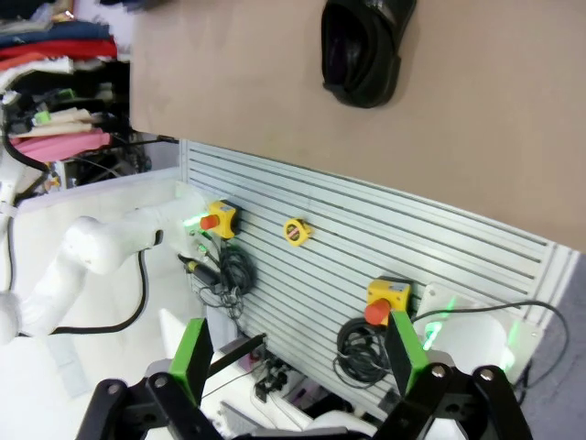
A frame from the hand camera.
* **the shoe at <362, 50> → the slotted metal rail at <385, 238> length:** 0.371 metres
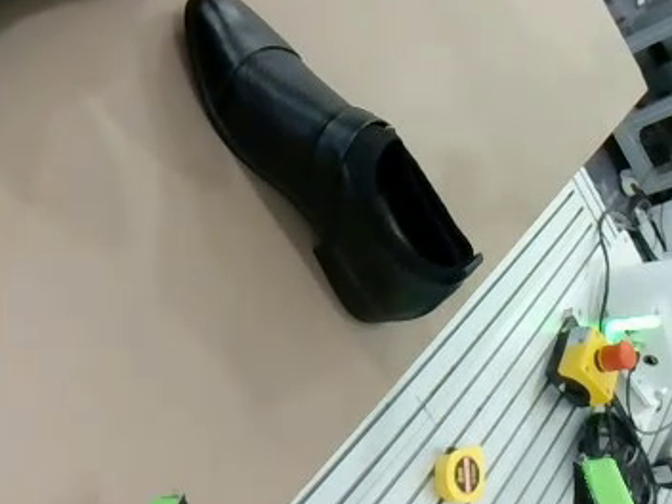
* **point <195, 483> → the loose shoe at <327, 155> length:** 0.216 metres
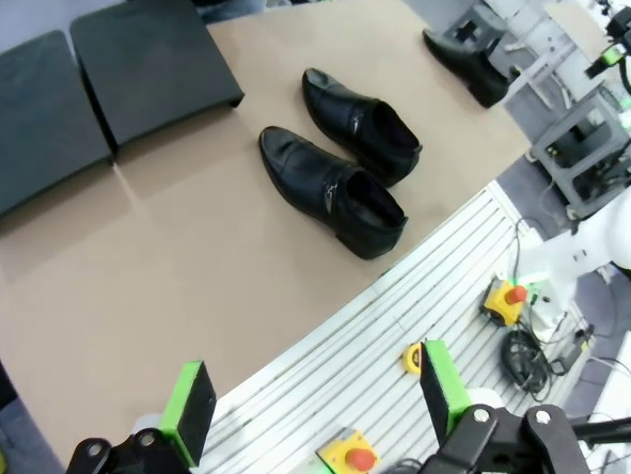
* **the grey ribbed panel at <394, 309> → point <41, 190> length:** 0.647 metres
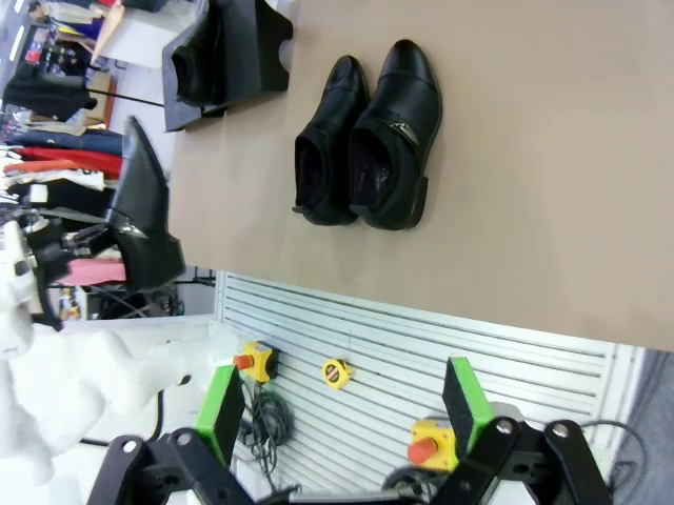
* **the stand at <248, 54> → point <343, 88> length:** 0.253 metres
